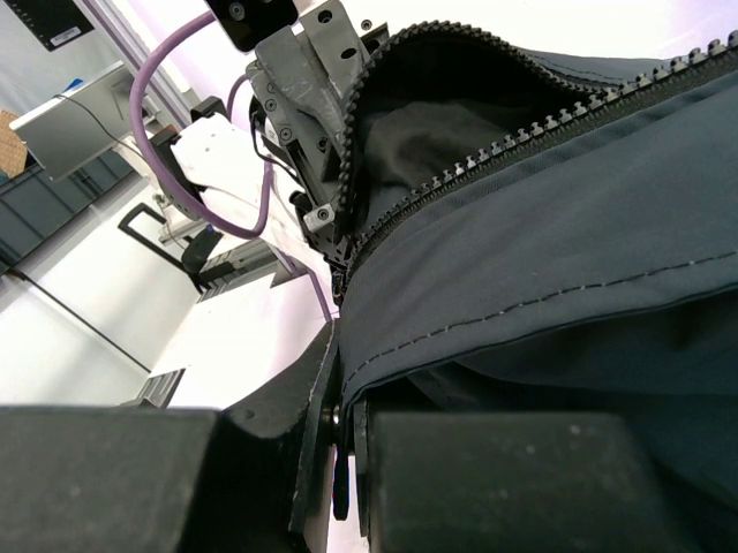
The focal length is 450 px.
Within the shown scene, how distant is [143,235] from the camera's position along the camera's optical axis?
2.15 meters

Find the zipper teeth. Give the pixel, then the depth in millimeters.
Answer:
(483,153), 106 millimeters

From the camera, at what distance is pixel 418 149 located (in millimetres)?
142

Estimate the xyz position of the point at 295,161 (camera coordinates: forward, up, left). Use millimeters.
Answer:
(244, 66, 40)

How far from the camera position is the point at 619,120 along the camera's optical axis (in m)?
0.09

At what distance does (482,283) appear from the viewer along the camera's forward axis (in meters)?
0.09

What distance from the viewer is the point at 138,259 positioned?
111.40 inches

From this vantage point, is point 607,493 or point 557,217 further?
point 557,217

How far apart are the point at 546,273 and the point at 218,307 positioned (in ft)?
3.06

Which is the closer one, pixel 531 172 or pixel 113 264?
pixel 531 172

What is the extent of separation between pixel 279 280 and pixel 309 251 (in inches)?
18.11

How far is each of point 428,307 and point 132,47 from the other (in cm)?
70.8

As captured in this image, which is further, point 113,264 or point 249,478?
point 113,264

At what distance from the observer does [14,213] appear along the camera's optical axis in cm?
230.3

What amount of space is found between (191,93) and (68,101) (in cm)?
30.3

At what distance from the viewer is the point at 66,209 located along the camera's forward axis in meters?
2.54

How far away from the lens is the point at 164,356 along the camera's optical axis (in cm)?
89.3

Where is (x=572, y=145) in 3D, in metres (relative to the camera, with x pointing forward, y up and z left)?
(0.096, 0.029, -0.043)
